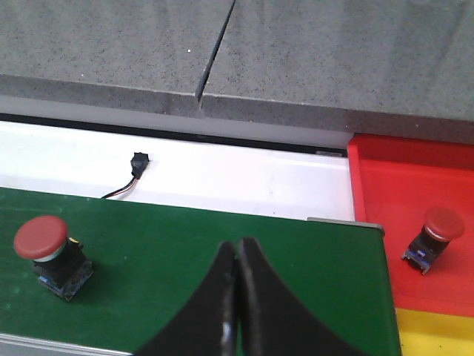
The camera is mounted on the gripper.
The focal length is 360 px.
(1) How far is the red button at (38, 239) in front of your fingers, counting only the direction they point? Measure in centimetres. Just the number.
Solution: 14.2
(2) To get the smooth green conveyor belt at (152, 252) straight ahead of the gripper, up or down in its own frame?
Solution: down
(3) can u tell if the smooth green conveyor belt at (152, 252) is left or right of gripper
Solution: left
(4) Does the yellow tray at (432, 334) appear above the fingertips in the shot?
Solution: no
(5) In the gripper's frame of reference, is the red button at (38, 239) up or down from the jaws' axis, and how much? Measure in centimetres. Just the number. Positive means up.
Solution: -7.5
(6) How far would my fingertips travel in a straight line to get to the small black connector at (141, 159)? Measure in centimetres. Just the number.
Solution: 42.2
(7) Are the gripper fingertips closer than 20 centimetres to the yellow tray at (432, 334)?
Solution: no
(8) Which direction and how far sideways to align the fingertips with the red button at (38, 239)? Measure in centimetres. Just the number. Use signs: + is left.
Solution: 15.1
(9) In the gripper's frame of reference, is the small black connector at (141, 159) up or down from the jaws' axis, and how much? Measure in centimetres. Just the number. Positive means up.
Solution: -9.6
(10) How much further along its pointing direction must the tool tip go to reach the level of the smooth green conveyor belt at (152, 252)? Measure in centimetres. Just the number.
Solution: 20.4
